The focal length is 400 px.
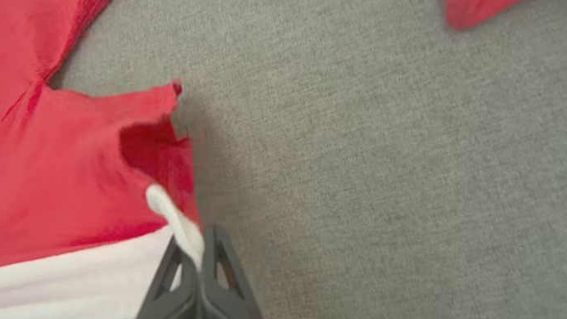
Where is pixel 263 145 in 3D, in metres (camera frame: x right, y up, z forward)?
(-0.010, 0.007, 0.191)

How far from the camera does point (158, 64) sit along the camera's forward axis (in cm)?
22.6

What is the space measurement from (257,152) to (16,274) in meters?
0.119

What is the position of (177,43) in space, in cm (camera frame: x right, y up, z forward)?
(-6.0, 6.6, 22.8)

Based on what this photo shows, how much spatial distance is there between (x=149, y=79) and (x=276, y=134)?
0.282 feet

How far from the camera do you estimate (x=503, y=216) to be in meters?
0.159

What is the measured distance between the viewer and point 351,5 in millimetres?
208

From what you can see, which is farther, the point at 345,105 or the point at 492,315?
the point at 345,105

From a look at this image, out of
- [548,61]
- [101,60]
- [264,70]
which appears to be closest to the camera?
[548,61]

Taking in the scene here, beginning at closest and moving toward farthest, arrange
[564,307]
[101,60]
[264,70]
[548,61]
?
[564,307], [548,61], [264,70], [101,60]

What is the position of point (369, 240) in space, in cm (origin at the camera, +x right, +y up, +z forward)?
(3.4, -3.2, 16.6)

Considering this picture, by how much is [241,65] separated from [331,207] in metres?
0.088

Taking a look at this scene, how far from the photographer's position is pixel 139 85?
224 mm

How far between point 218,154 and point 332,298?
0.277 ft

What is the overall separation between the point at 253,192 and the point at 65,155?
99 millimetres

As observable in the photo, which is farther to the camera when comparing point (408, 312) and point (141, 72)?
point (141, 72)

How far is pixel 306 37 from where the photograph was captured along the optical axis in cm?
20.7

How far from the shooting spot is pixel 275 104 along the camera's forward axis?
0.647ft

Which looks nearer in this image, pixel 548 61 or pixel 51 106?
pixel 548 61

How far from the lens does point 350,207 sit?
172 millimetres

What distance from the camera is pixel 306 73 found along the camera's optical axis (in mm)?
199

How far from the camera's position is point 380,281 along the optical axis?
16.0 cm

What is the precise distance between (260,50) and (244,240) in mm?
97
